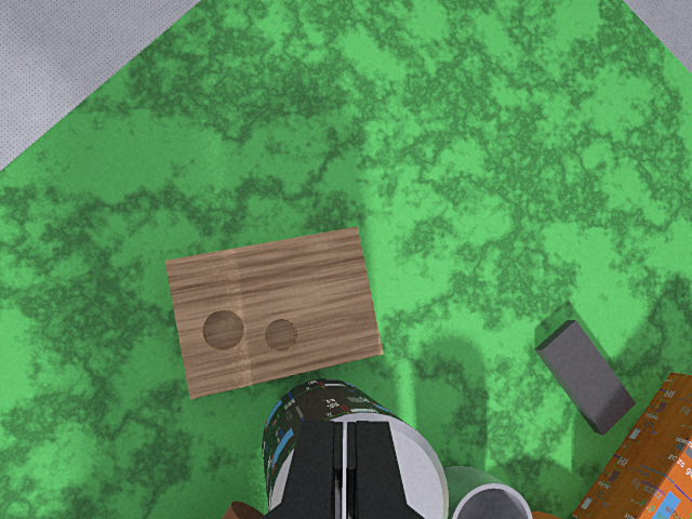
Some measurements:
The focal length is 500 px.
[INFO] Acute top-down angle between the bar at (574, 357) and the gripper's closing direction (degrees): 52
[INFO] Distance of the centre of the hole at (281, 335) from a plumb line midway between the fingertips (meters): 0.022
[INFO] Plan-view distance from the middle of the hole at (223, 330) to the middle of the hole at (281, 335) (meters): 0.033
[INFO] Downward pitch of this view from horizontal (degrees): 77
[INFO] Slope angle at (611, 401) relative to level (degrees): 0
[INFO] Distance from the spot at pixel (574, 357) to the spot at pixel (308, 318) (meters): 0.181
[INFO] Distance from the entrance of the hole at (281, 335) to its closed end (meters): 0.007
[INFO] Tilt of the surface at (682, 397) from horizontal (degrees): 90
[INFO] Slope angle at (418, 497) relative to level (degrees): 0
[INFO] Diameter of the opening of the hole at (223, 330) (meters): 0.023
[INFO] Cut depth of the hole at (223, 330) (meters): 0.009
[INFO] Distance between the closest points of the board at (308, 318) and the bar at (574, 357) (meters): 0.108
